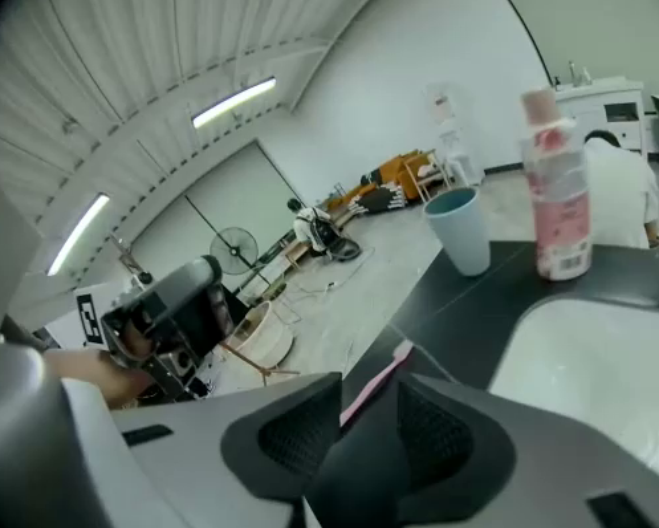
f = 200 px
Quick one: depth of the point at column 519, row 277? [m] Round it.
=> 0.2
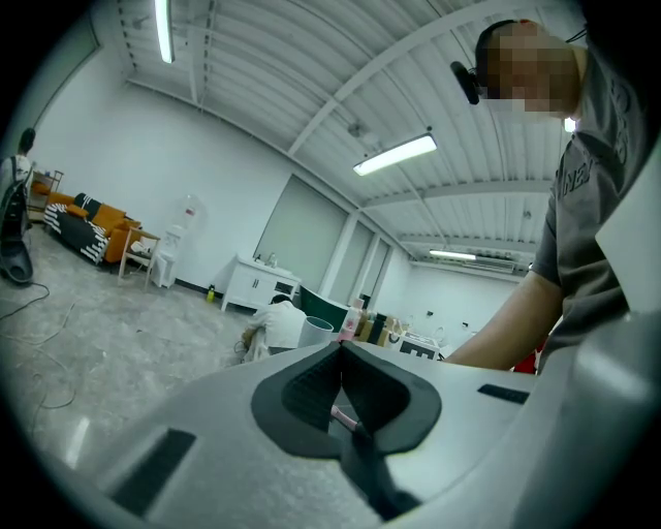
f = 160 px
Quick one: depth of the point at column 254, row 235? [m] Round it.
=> 2.5
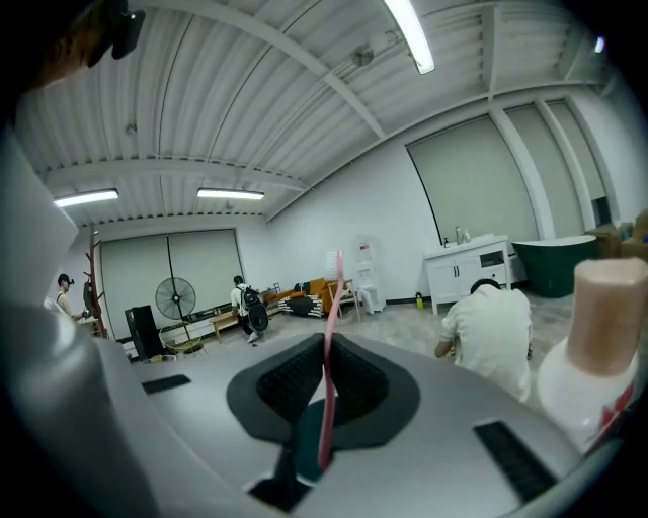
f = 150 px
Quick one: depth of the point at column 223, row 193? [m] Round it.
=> 2.1
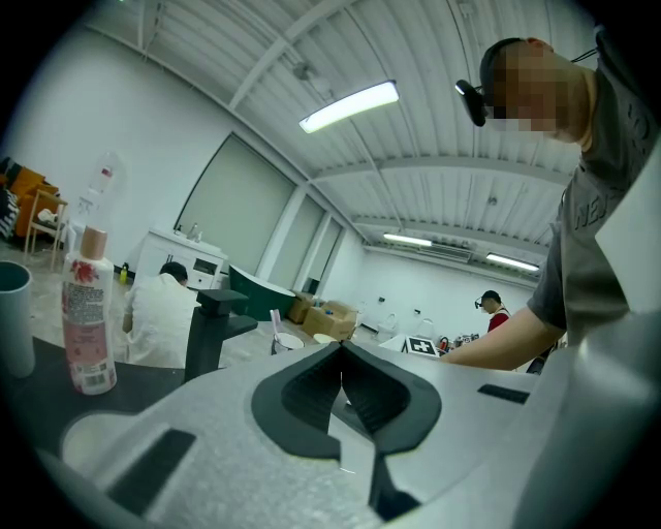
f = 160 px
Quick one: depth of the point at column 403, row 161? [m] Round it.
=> 1.8
